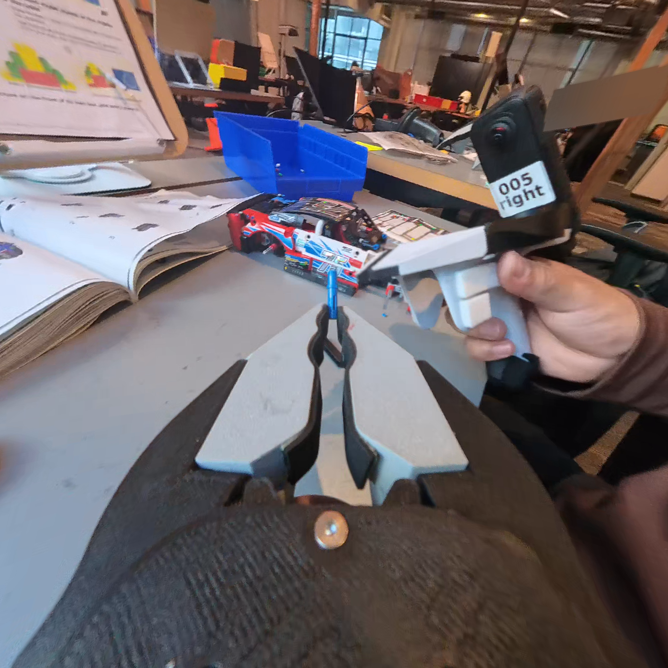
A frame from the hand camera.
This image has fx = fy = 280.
**quick check: the open instruction book at x=90, y=249 or the sticker sheet at x=408, y=225 closer to cam?**
The open instruction book.

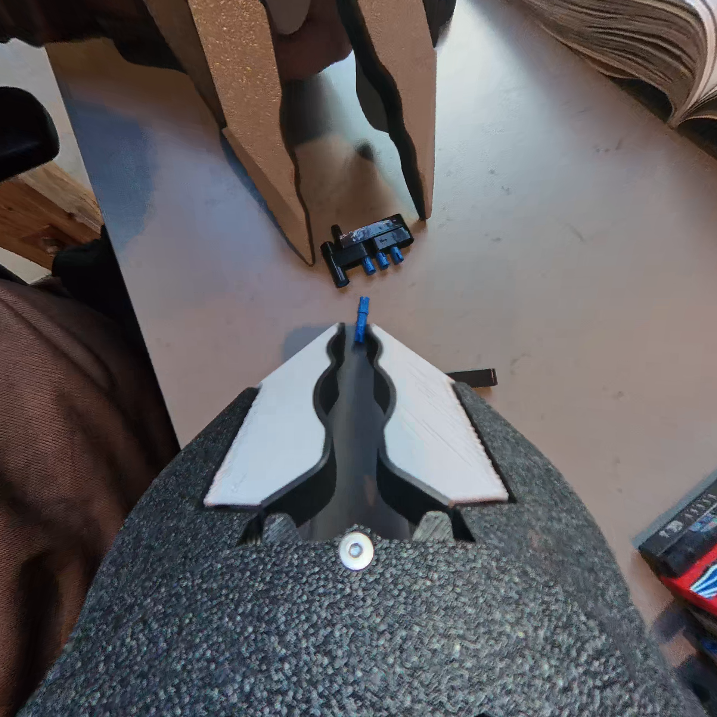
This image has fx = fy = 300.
**quick check: pixel x=223, y=585 or pixel x=686, y=160 closer to cam?**
Pixel x=223, y=585.

